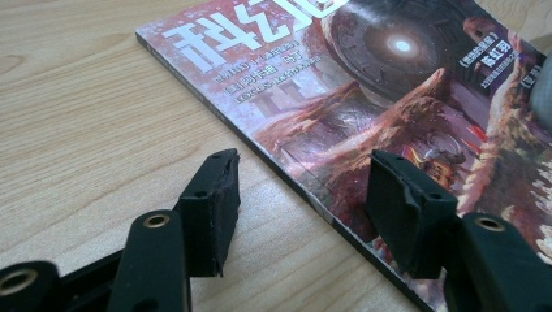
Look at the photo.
which nearer the surface at x=406, y=14 or the surface at x=72, y=256: surface at x=72, y=256
camera range to the surface at x=91, y=185 (mm): 105
the surface at x=406, y=14 distance from the surface at x=72, y=256 (mm): 214
